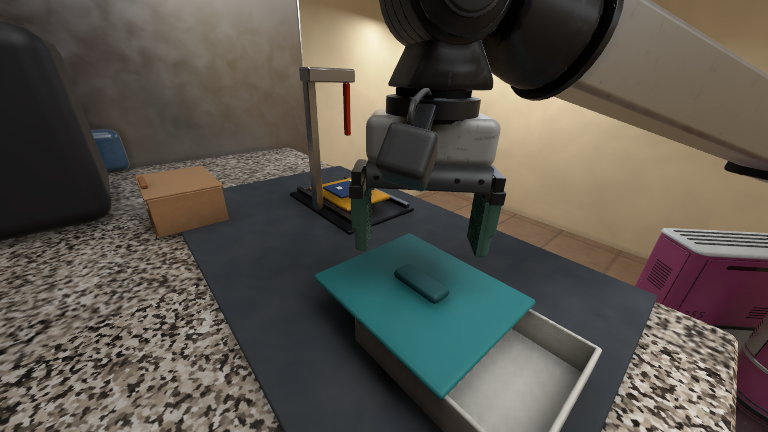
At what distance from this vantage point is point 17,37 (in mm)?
363

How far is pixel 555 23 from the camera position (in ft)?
0.595

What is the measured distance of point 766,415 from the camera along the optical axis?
86.5 centimetres

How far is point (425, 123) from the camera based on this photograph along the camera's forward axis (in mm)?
164

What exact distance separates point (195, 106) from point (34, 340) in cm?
68.4

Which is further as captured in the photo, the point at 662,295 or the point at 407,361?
the point at 662,295

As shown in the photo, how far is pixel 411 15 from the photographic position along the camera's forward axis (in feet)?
0.564

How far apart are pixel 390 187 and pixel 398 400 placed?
0.542 ft

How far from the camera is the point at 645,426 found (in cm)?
22.0

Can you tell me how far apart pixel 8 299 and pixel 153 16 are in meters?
0.670

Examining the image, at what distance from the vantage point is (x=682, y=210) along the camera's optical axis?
1.949 m

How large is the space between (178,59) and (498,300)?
0.905m

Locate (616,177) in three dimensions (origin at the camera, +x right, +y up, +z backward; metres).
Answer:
(1.725, 0.286, -2.168)

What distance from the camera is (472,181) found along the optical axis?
219mm

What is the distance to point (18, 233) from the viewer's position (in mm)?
421

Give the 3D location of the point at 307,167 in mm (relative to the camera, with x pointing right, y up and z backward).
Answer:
(-208, 132, -795)

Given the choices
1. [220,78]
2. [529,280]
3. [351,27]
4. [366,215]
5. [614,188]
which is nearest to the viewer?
[366,215]

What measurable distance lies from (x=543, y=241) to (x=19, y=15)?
2739mm

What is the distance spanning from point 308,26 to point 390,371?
7.030ft

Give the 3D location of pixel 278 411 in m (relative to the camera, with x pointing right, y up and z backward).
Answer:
(-0.078, -0.145, -0.217)

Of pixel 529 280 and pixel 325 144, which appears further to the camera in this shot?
pixel 325 144

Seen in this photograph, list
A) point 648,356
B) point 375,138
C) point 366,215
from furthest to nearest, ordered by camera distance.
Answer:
point 648,356 > point 366,215 > point 375,138

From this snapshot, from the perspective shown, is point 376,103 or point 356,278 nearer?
point 356,278
